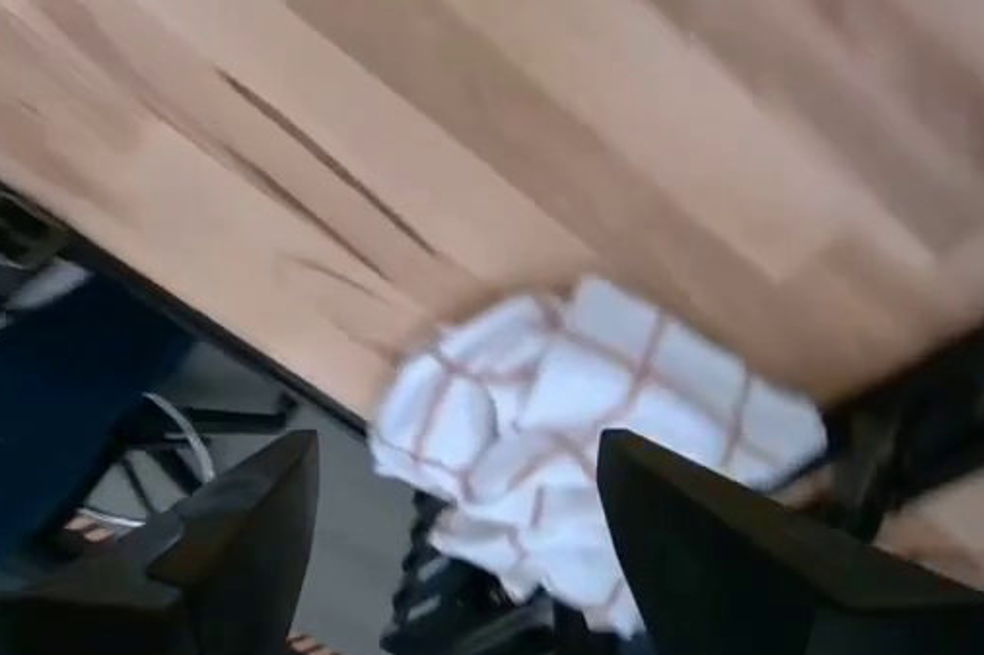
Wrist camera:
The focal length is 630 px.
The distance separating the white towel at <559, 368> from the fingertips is 9 in.
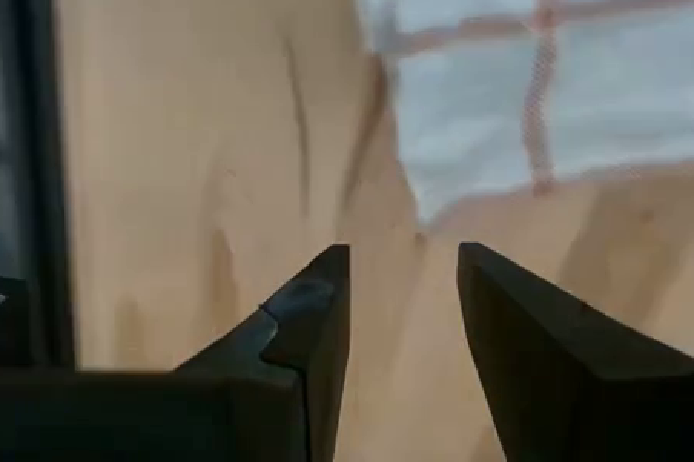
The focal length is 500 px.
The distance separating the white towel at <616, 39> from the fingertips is 4 in.
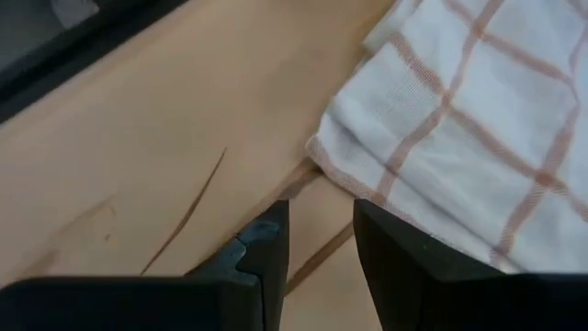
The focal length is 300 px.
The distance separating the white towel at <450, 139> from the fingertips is 4 in.
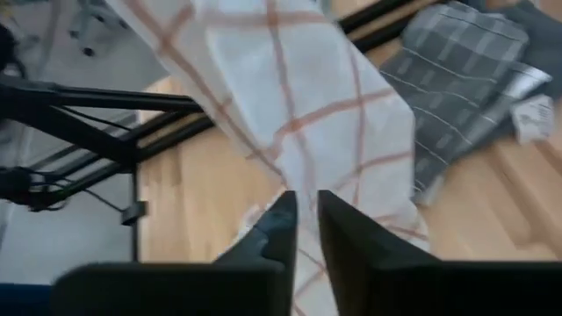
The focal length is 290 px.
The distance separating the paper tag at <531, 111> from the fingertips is 13 in.
